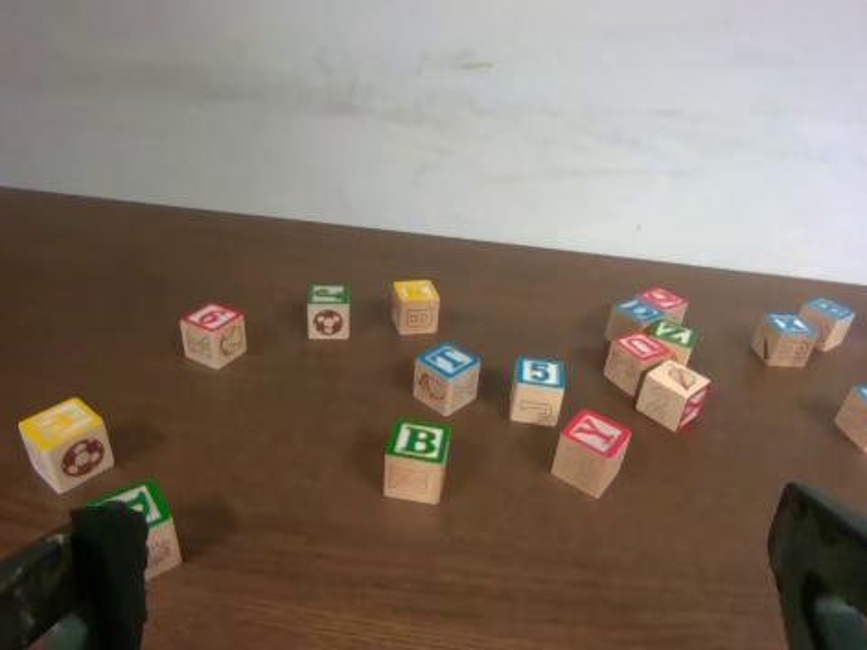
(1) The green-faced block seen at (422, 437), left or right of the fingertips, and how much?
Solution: left: 0.9 cm
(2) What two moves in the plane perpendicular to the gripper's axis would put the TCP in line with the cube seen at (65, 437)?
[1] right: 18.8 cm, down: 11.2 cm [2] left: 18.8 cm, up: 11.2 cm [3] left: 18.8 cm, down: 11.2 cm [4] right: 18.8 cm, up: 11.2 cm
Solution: [3]
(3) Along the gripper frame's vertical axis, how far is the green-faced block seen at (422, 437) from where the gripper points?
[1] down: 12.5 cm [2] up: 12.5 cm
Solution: [1]
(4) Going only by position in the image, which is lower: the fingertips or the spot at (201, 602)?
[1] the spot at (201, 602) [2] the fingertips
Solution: [1]
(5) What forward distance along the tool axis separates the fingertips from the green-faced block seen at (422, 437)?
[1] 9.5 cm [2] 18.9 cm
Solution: [2]
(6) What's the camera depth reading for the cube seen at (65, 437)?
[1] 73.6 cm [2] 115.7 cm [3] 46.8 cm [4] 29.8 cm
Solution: [4]
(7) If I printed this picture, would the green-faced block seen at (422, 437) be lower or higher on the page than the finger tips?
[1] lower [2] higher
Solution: [2]
